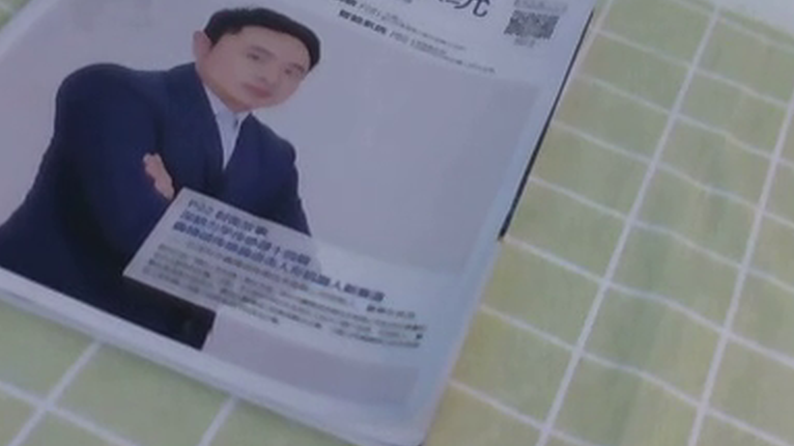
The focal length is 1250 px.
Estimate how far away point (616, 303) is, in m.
0.475
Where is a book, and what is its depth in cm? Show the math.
Location: (239, 154)
Endpoints: (1, 31), (504, 230)
Apparent size = √((504 - 1)² + (230 - 31)²) = 541 px
Actual size ≈ 21.1 cm
Distance = focal length · actual size / apparent size = 1250 · 21.1 / 541 = 48.8 cm
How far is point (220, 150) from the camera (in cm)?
48.0
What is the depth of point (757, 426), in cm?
45.2
